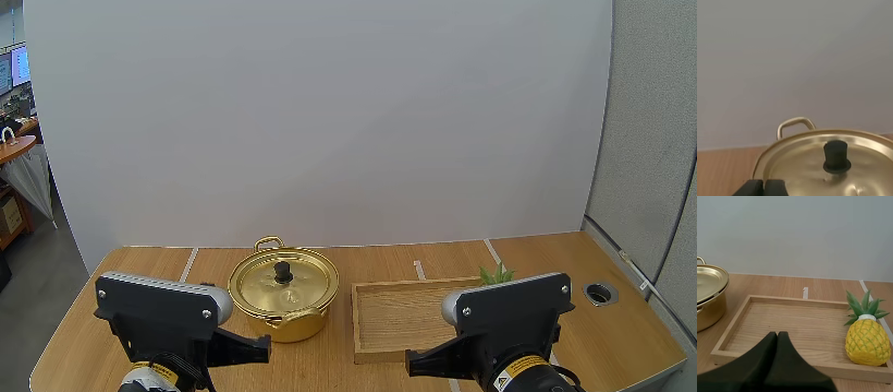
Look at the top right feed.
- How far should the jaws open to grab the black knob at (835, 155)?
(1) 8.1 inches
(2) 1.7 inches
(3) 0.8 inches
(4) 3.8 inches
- 3
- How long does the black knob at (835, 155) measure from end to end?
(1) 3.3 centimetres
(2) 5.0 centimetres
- 1
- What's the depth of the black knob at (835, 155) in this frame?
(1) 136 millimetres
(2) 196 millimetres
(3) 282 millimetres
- 3
